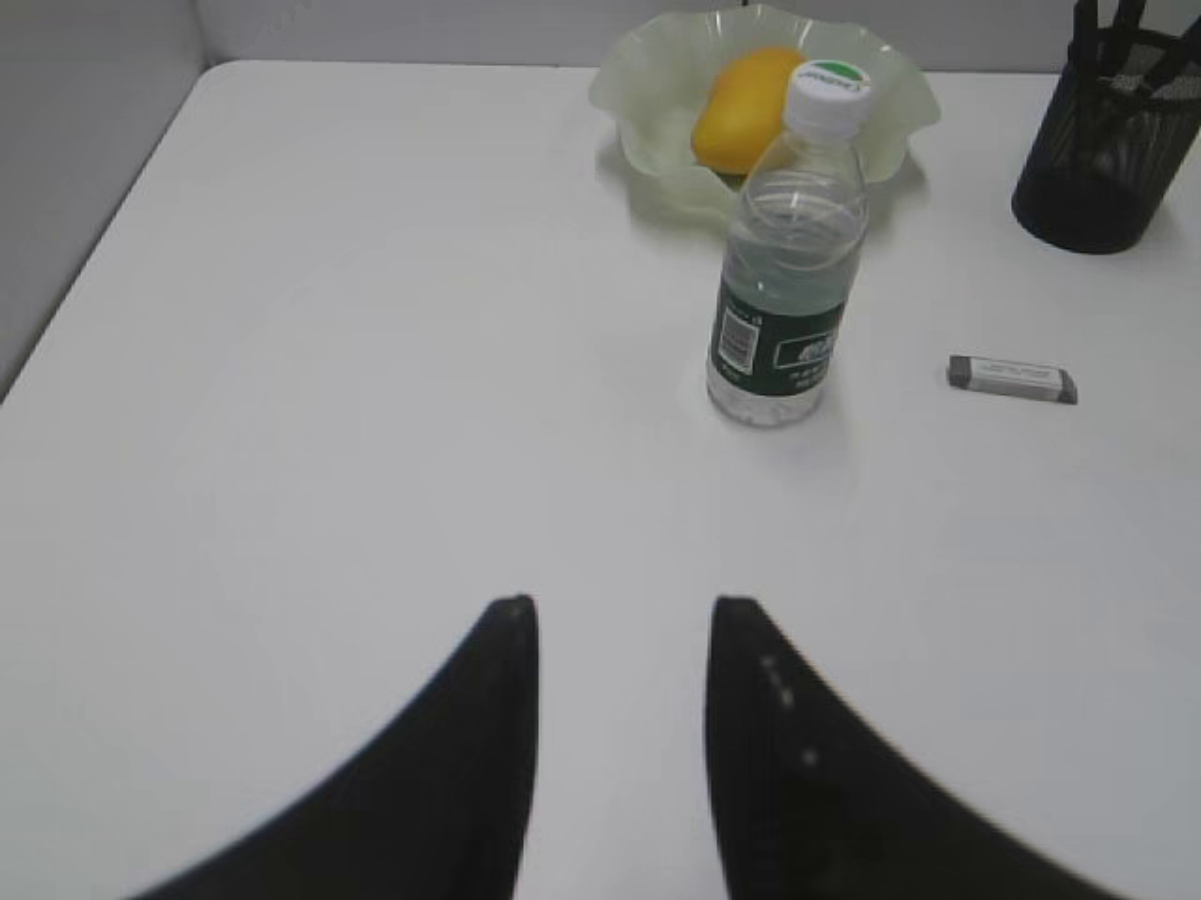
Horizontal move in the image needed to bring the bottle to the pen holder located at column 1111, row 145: right.
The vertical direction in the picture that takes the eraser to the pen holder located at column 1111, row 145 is up.
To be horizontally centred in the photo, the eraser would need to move left.
